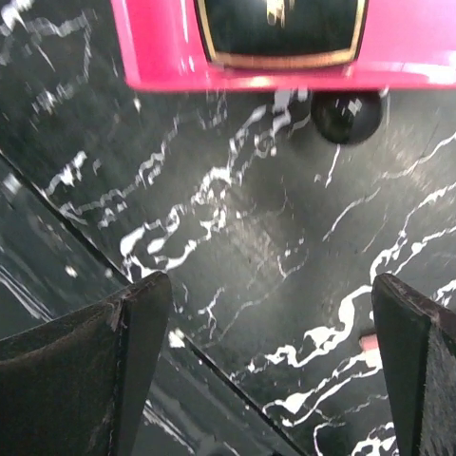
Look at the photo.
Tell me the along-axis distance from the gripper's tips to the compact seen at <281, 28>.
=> 8.1 centimeters.
